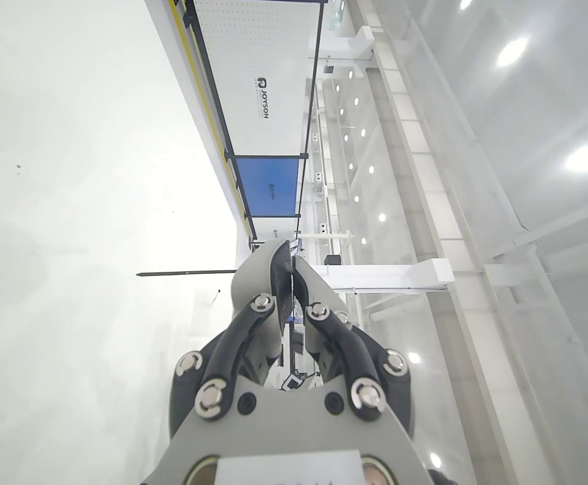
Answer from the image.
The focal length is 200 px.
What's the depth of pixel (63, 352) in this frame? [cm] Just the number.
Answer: 17.2
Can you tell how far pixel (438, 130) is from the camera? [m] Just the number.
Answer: 3.585
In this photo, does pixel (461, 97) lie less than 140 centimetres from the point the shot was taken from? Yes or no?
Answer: No.
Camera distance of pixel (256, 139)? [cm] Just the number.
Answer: 177.2
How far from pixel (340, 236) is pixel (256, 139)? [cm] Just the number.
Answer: 305.0
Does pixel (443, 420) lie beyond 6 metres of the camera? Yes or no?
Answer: No.
